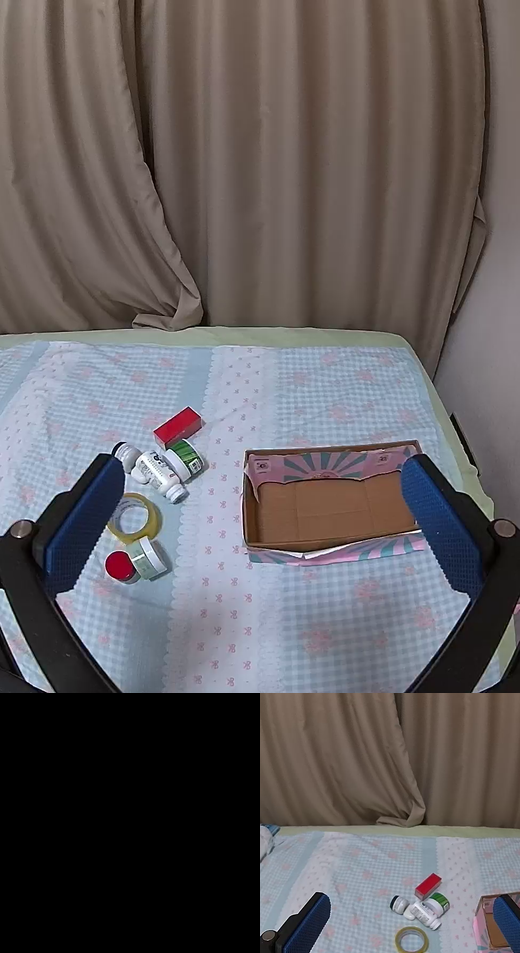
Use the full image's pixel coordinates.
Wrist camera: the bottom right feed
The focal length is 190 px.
- deeper of the spot at pixel 387,703 and the spot at pixel 391,942: The spot at pixel 387,703
- the bed located at 356,867 z-depth: 785 millimeters
- the spot at pixel 300,822 depth estimate: 1177 millimeters
- camera-to-spot at pixel 295,738 distance: 890 millimeters
- real distance the spot at pixel 391,942 to the bed located at 356,867: 361 millimeters
